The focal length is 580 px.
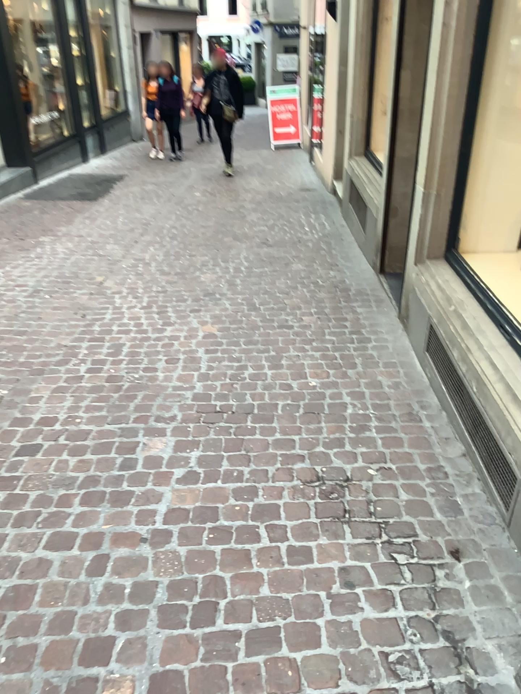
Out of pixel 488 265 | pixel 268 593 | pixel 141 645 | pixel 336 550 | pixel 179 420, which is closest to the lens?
pixel 141 645

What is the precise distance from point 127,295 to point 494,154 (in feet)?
8.53

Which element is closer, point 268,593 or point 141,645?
point 141,645

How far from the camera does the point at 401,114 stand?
3.77m

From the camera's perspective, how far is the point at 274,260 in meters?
4.89

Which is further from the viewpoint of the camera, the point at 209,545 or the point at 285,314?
the point at 285,314

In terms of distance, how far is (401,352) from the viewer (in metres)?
3.19

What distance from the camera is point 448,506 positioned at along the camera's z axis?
2.05 meters

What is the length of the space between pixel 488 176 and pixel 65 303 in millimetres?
2872

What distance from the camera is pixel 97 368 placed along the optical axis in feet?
10.4

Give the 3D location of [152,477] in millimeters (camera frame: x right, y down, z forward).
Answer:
(-425, 545, 2279)

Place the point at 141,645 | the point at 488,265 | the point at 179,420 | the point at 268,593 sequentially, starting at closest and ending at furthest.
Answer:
the point at 141,645 < the point at 268,593 < the point at 179,420 < the point at 488,265

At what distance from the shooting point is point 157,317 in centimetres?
383

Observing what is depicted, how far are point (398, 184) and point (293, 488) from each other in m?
2.52

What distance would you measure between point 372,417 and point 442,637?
113cm

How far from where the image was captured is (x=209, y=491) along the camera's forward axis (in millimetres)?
2195

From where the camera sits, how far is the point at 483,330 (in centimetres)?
237

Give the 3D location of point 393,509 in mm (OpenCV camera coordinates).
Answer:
(477, 606, 2049)

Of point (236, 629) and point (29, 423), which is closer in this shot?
point (236, 629)

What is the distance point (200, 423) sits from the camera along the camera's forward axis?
2637mm

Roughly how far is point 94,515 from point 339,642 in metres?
0.97

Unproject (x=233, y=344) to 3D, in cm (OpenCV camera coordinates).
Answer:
(-15, 3, 340)

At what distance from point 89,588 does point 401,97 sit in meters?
3.39
